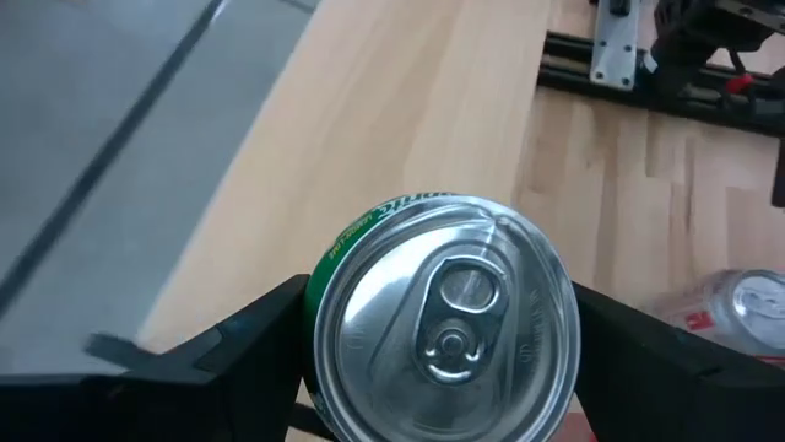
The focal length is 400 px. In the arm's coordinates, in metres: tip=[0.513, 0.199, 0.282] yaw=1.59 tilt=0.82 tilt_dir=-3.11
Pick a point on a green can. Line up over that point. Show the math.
Green can: pixel (444, 322)
Going straight down, the gripper lands at: (432, 294)
Offset right in the image ≈ 0.000 m
Offset up in the image ≈ -0.014 m
Image right, in the arm's axes = (cos(yaw), sin(yaw)) = (cos(1.59), sin(1.59)) = (-0.019, 1.000)
Image up, in the arm's axes = (-sin(yaw), cos(yaw)) = (-1.000, -0.019)
Move = offset right * image right + offset up * image up = 0.000 * (-0.019, 1.000) + (-0.014) * (-1.000, -0.019) = (0.014, 0.000) m
Target = tip + move = (0.513, 0.199) + (0.014, 0.000) = (0.527, 0.199) m
Length of the move = sqrt(0.014^2 + 0.000^2) = 0.014 m
Lined up to begin with (within 0.02 m)? 0.014 < 0.02, so yes
